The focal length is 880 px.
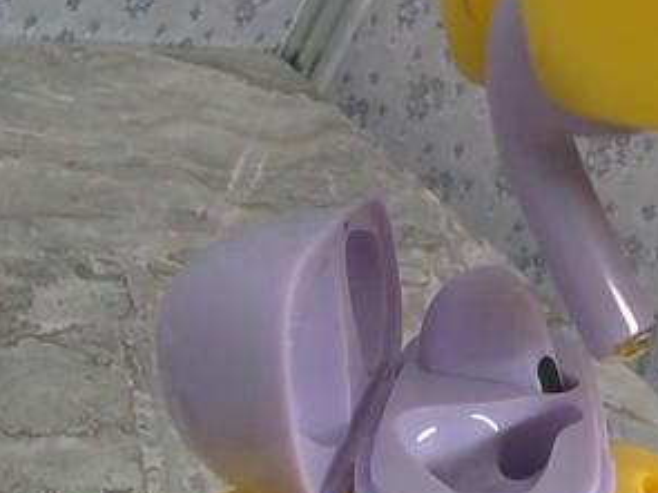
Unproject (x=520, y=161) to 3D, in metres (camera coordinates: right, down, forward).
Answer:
(0.015, -0.007, 0.068)

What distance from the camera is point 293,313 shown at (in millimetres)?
65

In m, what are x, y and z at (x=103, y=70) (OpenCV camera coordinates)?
(-0.157, -0.125, 0.640)

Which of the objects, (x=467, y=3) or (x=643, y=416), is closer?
(x=467, y=3)

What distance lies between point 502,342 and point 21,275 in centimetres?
39.2

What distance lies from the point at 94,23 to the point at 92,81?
96 millimetres

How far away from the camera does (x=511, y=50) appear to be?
2.41 inches

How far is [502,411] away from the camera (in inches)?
3.02

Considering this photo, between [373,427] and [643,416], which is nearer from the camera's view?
[373,427]

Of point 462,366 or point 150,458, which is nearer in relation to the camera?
point 462,366

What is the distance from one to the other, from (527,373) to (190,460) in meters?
0.332

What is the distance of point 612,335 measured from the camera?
6.7 cm

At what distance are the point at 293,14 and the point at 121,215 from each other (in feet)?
1.291

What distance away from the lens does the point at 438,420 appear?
75 mm

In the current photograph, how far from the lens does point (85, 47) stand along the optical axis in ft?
2.152

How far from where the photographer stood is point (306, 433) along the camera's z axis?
2.66 inches

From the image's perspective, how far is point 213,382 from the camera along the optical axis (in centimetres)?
6.6
